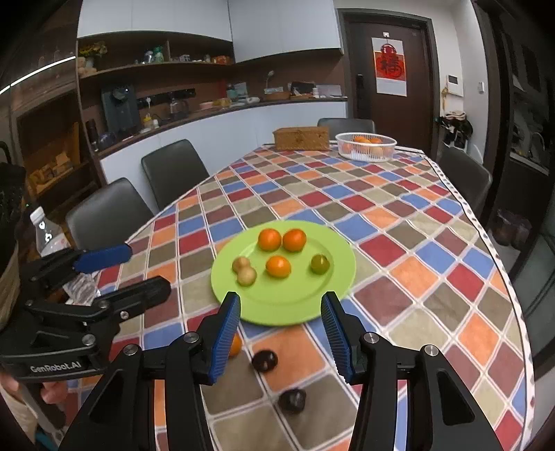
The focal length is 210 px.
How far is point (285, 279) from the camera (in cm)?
31.3
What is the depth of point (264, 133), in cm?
194.1
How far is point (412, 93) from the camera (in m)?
1.528
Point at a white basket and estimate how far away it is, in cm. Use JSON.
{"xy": [349, 149], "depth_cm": 76.0}
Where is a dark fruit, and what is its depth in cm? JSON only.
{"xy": [264, 360], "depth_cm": 19.9}
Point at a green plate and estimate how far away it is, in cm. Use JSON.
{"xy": [291, 299], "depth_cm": 28.0}
